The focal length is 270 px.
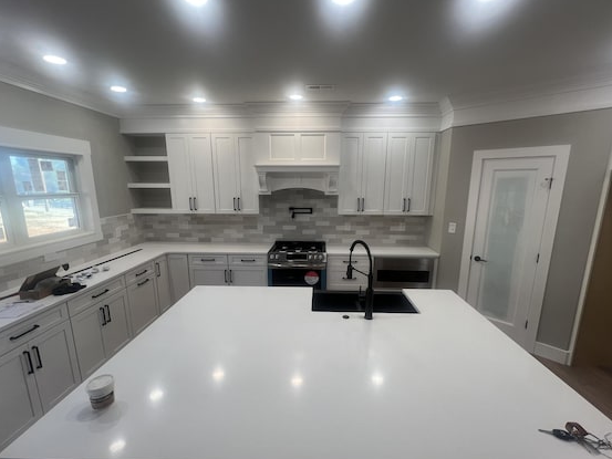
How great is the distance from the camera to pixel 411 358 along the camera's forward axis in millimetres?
1240

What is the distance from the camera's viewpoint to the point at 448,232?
320 cm

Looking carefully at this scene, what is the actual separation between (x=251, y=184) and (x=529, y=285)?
3.31 meters

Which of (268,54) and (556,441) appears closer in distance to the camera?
(556,441)

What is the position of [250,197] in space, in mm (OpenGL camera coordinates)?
(-721, 407, -3619)

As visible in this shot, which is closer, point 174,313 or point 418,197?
point 174,313

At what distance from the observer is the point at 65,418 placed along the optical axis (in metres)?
0.93

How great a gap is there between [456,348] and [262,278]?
254 cm

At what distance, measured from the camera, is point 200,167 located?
3.59m

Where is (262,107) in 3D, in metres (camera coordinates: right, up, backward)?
(-0.50, 1.42, -3.29)

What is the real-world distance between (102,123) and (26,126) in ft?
3.03

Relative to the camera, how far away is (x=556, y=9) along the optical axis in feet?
4.71

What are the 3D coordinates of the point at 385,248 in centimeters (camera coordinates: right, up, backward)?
(110, -27, -369)

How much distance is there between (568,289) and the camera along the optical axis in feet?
8.03

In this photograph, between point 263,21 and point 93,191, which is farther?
point 93,191

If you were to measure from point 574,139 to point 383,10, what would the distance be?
2.16 metres

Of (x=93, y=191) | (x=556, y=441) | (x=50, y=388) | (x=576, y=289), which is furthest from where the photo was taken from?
(x=93, y=191)

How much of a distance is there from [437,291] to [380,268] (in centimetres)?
137

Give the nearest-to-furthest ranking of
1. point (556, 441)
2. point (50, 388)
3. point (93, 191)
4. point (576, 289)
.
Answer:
point (556, 441), point (50, 388), point (576, 289), point (93, 191)

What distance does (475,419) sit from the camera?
0.90 meters

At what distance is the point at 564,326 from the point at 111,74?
469 centimetres

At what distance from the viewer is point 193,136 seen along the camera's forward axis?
3.53 m

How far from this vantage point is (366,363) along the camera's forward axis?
1210 mm
